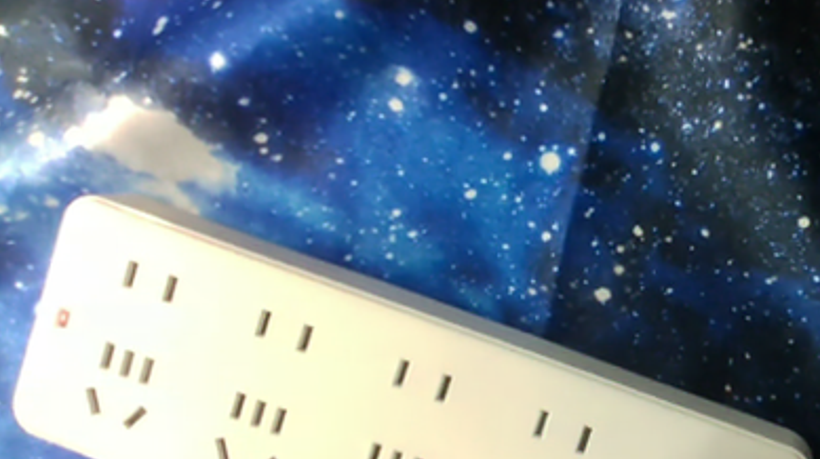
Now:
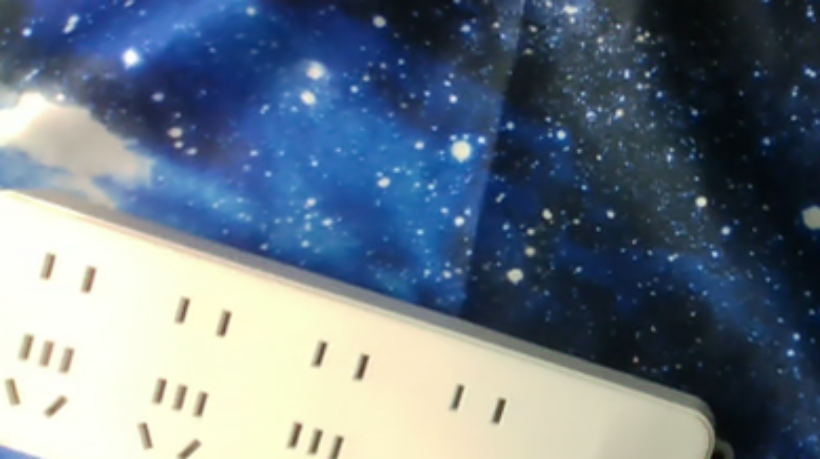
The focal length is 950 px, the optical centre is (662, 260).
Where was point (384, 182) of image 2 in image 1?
[471, 193]
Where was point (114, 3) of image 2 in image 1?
[203, 4]
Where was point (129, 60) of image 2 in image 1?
[216, 63]
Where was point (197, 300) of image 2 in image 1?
[278, 313]
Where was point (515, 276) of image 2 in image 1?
[603, 296]
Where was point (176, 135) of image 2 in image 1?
[261, 141]
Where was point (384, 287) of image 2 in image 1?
[468, 303]
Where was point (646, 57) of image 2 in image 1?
[747, 66]
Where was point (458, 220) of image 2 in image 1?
[545, 234]
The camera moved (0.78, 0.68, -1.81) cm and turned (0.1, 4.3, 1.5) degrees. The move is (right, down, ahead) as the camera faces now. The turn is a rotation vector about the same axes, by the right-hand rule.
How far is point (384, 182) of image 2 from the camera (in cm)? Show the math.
Match in image 1: (471, 193)
Lens distortion: small
With the camera's turn undone = (471, 193) rotated by (-0.1, -4.3, -1.5) degrees = (394, 200)
Shift in y = 200 - 182 = 18 px
Pixels from centre = 200 - 260 = -60 px
Depth = (focal length * move down - pixels from centre * move ahead) / shift = (950 * 0.68 - (-60) * (-1.81)) / 18 = (646 - 108.6) / 18 = 537.4 / 18 = 29.9 cm
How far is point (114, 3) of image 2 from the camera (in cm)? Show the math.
Match in image 1: (203, 4)
Lens distortion: small
With the camera's turn undone = (203, 4) rotated by (-0.1, -4.3, -1.5) degrees = (105, 9)
Shift in x = 105 - 114 = -9 px, too small to triangulate
Estimated depth ≈ 30.1 cm
